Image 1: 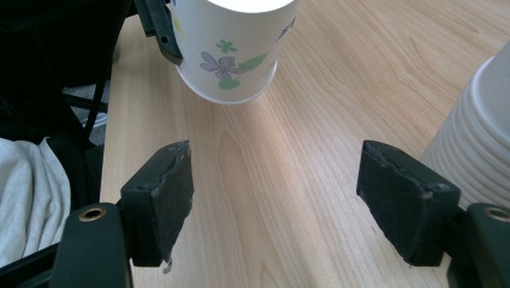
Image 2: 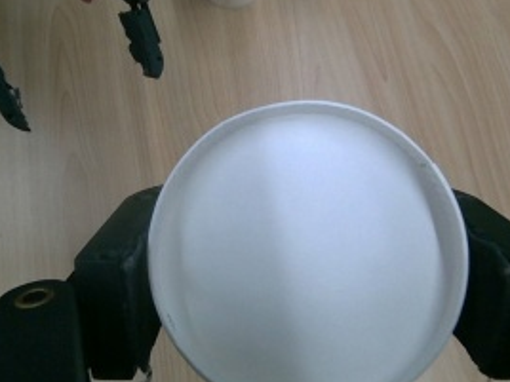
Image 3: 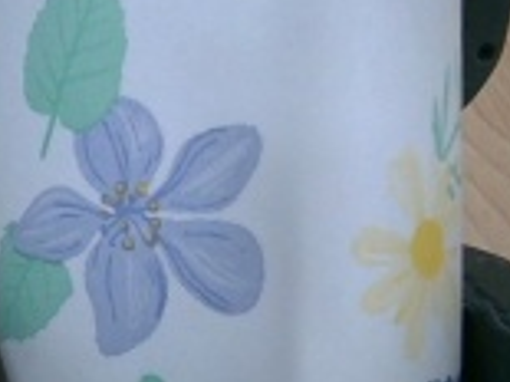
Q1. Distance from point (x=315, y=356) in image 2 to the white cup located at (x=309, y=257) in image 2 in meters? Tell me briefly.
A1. Looks like 0.018 metres.

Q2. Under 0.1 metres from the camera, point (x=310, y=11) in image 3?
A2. Yes.

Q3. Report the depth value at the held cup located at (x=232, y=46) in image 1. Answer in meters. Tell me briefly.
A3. About 0.107 metres from the camera.

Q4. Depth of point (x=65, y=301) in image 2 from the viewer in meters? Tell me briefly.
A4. Somewhere near 0.066 metres.

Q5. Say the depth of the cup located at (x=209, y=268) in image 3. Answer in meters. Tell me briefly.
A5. 0.058 metres or so.

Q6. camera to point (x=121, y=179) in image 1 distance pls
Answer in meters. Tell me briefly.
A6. It's 0.246 metres away.

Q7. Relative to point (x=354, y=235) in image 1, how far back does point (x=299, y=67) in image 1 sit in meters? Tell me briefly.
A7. That's about 0.110 metres.

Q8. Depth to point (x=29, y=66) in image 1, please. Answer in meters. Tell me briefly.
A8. 0.356 metres, roughly.

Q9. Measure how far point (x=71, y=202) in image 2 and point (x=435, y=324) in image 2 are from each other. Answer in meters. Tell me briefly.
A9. The distance is about 0.326 metres.

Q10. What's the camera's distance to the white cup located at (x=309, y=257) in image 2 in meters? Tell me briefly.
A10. About 0.078 metres.

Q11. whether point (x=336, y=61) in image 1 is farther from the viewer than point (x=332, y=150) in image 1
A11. Yes.

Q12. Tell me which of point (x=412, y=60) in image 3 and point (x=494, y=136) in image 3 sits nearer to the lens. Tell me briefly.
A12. Point (x=412, y=60) in image 3 is nearer.

